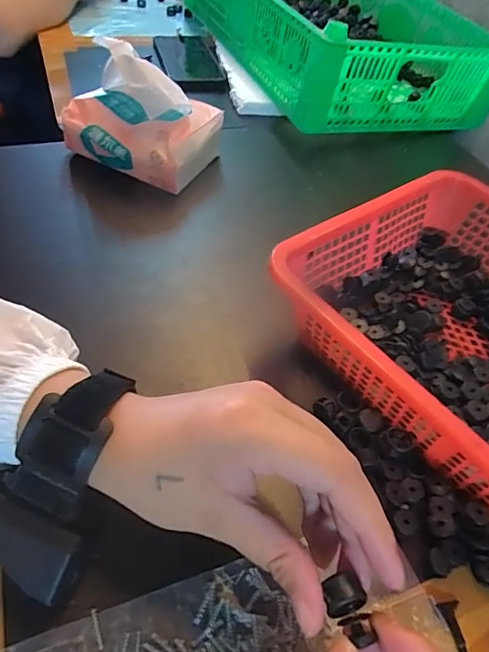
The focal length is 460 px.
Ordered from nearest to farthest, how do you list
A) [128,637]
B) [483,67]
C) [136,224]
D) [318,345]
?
[128,637] → [318,345] → [136,224] → [483,67]

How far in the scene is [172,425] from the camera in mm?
196

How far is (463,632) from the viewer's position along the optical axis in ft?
0.801

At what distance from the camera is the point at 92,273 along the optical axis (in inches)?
14.60

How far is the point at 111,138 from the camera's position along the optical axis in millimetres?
416

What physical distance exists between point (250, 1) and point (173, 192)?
0.327m

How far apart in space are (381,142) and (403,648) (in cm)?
54.4

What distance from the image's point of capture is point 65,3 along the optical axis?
25.02 inches

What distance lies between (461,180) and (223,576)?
0.347m

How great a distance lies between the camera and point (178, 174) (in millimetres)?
424

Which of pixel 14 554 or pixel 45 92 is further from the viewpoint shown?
pixel 45 92

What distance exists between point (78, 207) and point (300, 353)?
0.811 feet

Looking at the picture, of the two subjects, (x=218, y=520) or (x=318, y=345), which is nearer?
(x=218, y=520)

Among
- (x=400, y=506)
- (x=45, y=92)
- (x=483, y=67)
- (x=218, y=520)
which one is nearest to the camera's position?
(x=218, y=520)

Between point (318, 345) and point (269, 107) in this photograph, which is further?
point (269, 107)

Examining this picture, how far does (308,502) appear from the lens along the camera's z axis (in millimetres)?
224

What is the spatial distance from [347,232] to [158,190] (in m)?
0.203

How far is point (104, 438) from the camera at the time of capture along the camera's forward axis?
0.686 ft

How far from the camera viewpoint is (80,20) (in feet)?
2.329

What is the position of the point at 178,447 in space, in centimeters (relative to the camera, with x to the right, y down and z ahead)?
(-2.7, 4.9, 19.1)

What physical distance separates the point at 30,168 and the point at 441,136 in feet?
1.668

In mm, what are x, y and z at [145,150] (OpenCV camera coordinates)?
(-94, -167, 418)

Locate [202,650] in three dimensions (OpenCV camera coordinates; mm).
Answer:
(-20, 149, 220)
